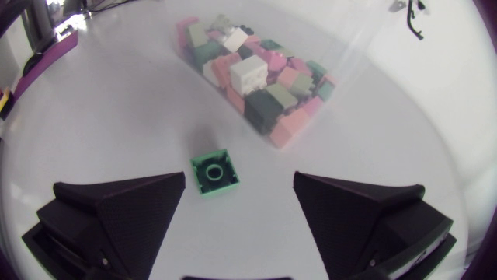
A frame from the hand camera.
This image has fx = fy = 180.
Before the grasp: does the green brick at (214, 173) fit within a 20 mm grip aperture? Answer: No.
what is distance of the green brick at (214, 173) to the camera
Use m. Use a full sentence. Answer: The depth of the green brick at (214, 173) is 0.138 m.
